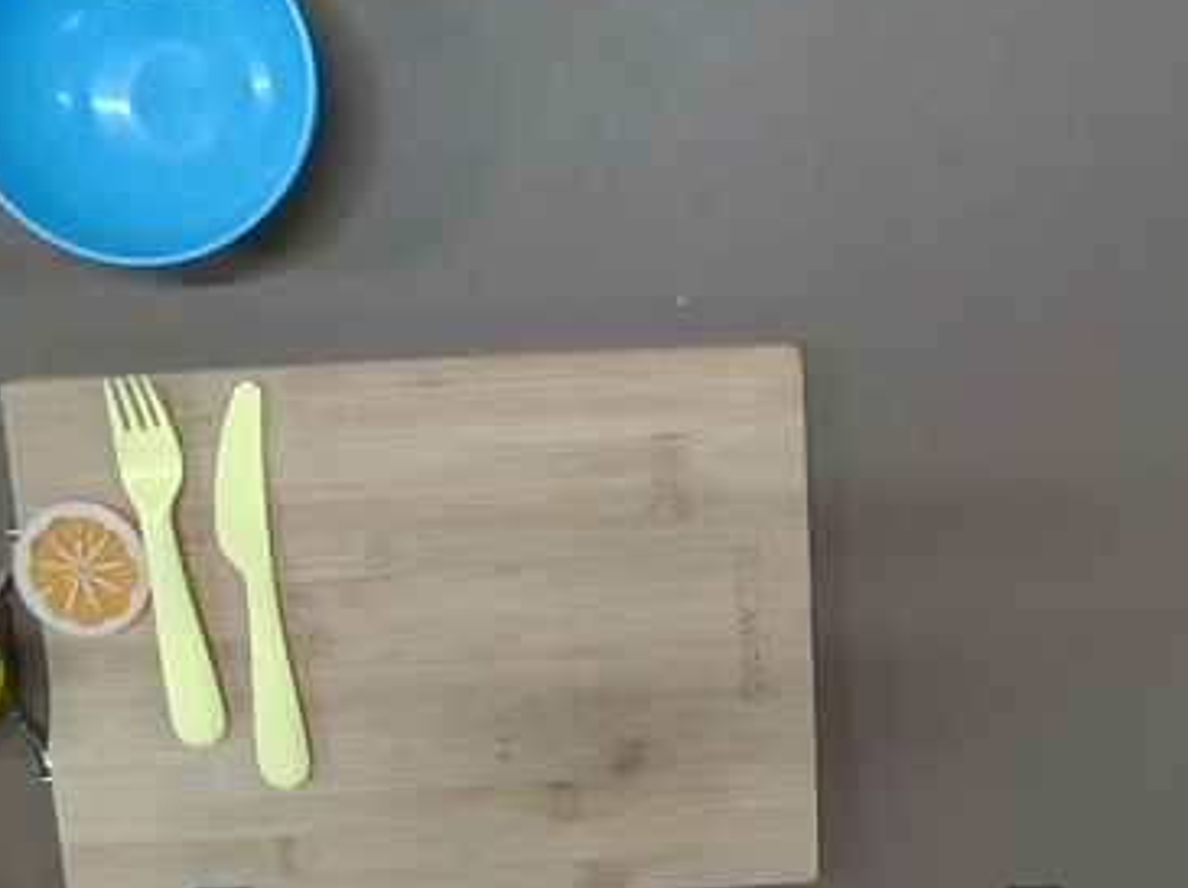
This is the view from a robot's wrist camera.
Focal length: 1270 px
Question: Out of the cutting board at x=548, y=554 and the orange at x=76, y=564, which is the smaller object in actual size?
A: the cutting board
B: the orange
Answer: B: the orange

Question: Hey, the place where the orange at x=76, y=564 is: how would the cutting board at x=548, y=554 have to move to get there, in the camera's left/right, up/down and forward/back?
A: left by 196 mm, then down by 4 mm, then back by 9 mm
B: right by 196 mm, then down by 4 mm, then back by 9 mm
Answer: A: left by 196 mm, then down by 4 mm, then back by 9 mm

